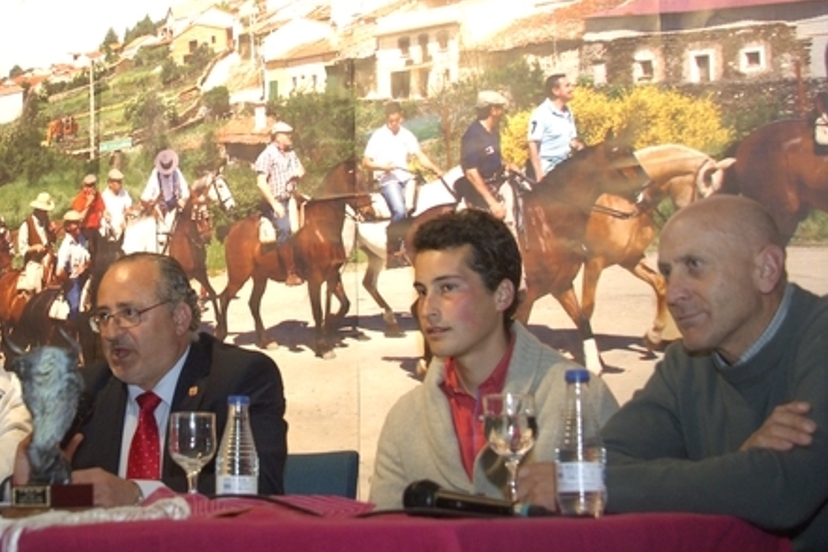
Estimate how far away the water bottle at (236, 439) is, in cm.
225.0
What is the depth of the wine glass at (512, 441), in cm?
202.0
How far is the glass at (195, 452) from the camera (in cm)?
230.0
